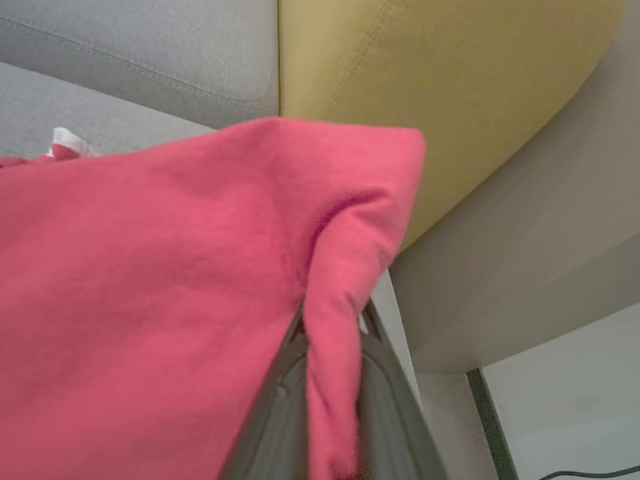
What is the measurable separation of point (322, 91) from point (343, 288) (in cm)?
40.8

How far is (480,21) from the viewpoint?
33.5 centimetres

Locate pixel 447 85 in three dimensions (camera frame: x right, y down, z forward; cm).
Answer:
(14.4, -17.5, 37.8)

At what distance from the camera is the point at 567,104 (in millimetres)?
444

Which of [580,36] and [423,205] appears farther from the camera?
[423,205]

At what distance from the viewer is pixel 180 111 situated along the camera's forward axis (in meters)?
0.42

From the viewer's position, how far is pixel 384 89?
38.7 centimetres

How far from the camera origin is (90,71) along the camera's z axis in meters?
0.38

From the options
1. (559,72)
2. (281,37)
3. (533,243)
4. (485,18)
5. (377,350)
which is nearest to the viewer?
(377,350)

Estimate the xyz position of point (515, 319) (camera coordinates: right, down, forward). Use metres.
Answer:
(0.326, 0.133, 0.526)

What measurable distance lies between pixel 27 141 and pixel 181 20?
0.33 metres

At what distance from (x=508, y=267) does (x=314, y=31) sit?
0.44 meters

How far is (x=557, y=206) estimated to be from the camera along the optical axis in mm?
427

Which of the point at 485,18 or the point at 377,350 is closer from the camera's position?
the point at 377,350

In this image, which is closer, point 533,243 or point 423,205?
point 533,243

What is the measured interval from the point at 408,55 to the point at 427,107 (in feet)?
0.21

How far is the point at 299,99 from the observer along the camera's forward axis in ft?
1.58

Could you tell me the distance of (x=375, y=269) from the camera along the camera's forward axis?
0.08 meters

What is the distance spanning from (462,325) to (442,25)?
1.398 feet

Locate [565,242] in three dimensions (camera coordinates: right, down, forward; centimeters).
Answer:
(31.7, 0.2, 40.9)

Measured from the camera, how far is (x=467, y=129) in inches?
16.58

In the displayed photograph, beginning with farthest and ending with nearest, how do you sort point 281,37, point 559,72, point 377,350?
point 281,37 → point 559,72 → point 377,350

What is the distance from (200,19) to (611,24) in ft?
1.74
